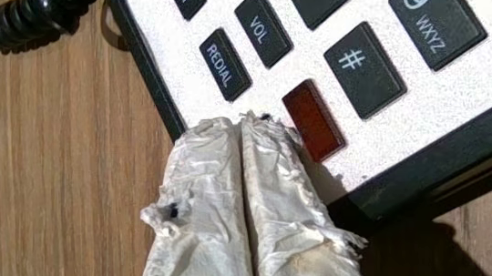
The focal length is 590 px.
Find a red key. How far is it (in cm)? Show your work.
Location: (314, 119)
Edges: (295, 88), (331, 154)
Size in pixels = √((331 - 295)² + (154 - 88)²) = 75 px
Actual size ≈ 1.5 cm
Distance from the camera = focal length · actual size / size in pixels = 590 · 1.5 / 75 = 11.8 cm
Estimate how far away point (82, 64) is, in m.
0.208
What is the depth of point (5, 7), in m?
0.210
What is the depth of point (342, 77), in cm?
11.3
